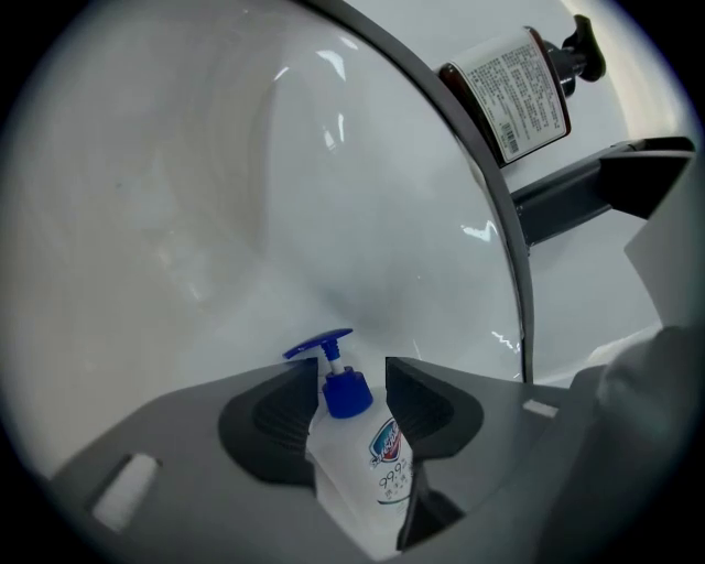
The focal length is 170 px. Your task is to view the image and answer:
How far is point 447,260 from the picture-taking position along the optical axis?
9.7cm

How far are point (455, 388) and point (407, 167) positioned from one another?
106 mm

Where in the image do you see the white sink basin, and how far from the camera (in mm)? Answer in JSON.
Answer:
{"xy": [219, 197], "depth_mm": 69}

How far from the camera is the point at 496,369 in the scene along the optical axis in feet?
0.448

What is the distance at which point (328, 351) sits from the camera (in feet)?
0.335

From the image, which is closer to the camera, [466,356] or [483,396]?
[483,396]

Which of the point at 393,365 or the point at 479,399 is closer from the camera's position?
the point at 479,399

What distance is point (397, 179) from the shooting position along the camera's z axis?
7.7cm

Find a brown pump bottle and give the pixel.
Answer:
[517, 90]

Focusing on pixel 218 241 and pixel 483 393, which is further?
pixel 218 241

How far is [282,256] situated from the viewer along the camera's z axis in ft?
0.288

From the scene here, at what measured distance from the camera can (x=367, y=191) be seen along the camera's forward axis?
77 millimetres

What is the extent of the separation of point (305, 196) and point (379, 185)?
1.49 inches

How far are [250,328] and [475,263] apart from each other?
0.152 m

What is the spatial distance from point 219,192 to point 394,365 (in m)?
0.131

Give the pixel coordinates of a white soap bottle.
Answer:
(368, 462)

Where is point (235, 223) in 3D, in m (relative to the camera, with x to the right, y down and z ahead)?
(-0.063, -0.031, 0.075)

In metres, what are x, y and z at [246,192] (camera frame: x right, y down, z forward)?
(-0.055, -0.046, 0.072)

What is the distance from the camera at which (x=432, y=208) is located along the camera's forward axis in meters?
0.085

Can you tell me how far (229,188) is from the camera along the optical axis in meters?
0.069
